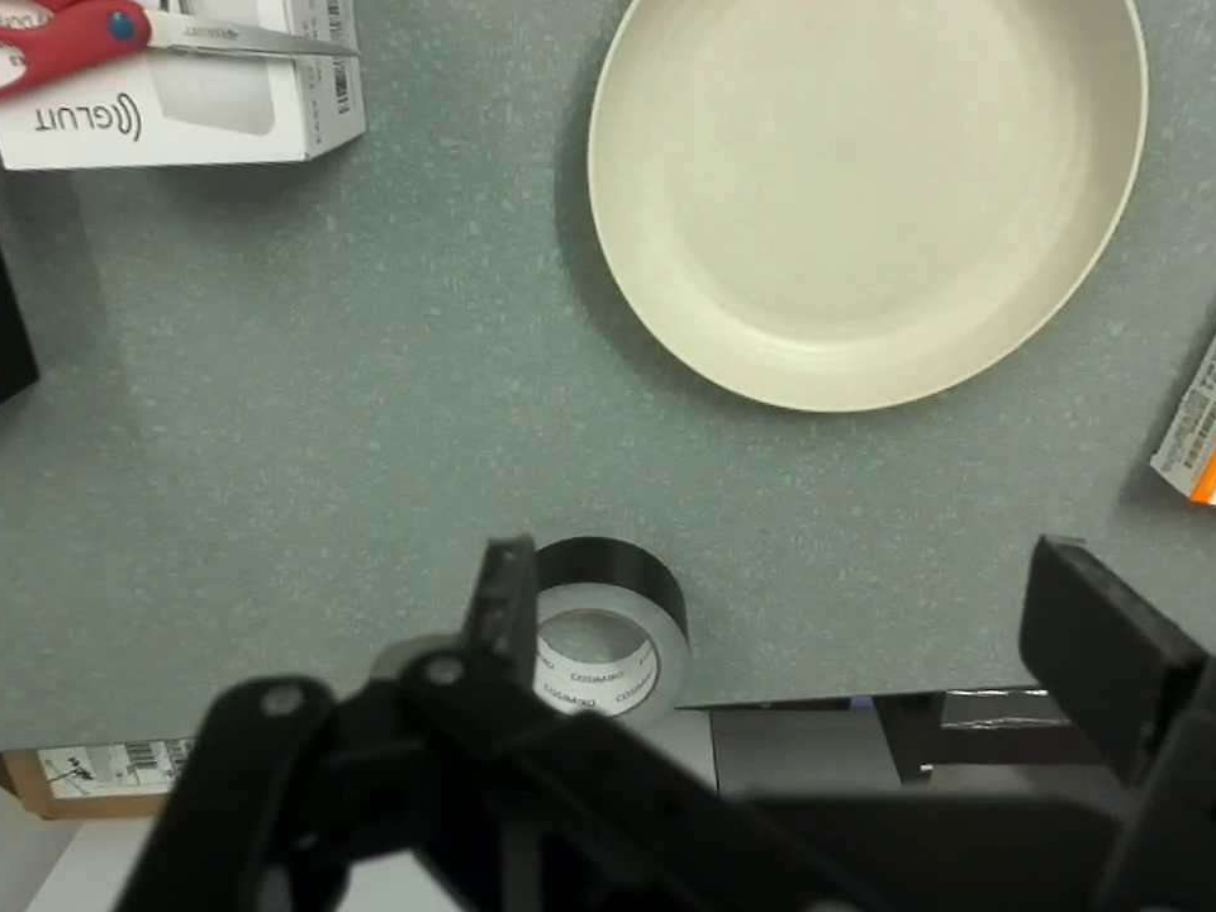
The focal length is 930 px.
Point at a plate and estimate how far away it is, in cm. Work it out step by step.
Pixel: (860, 189)
Edge pixels: (590, 206), (1125, 206)
Apparent size = 1125 - 590 = 535 px
Real size: about 24.9 cm
Distance from the camera = focal length * real size / apparent size = 930 * 24.9 / 535 = 43.3 cm
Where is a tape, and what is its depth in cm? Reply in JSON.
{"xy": [618, 568], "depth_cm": 53.8}
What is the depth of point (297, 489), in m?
0.56
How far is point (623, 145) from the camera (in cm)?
45.1
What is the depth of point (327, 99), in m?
0.41
